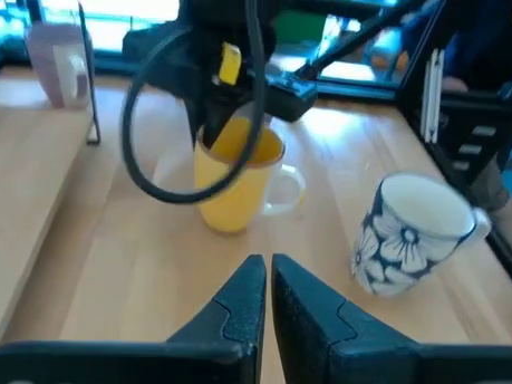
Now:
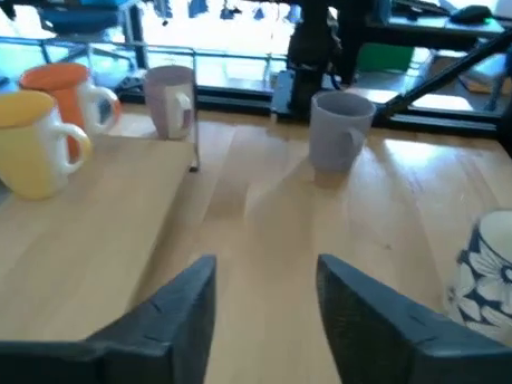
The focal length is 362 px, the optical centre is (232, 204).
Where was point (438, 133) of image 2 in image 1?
[345, 101]
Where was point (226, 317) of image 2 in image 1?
[134, 304]
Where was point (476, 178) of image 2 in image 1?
[379, 144]
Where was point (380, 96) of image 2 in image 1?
[292, 63]
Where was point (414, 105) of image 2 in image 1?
[322, 74]
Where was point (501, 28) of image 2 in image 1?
[395, 2]
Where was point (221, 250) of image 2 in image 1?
[128, 232]
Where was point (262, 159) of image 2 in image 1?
[171, 129]
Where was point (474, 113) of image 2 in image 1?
[376, 83]
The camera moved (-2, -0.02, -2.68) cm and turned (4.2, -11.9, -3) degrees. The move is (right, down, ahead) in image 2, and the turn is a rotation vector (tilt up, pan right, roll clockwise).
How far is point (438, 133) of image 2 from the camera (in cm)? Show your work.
In image 1: (345, 101)
Lens distortion: small
Corrected for the turn = (345, 101) rotated by (-4.2, 11.9, 3) degrees = (437, 129)
Disparity in y = 129 - 133 = -4 px, too small to triangulate
Estimated depth ≈ 65.6 cm
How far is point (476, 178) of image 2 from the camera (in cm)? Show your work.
In image 1: (379, 144)
Lens distortion: small
Corrected for the turn = (379, 144) rotated by (-4.2, 11.9, 3) degrees = (477, 176)
Disparity in y = 176 - 178 = -2 px, too small to triangulate
Estimated depth ≈ 55.4 cm
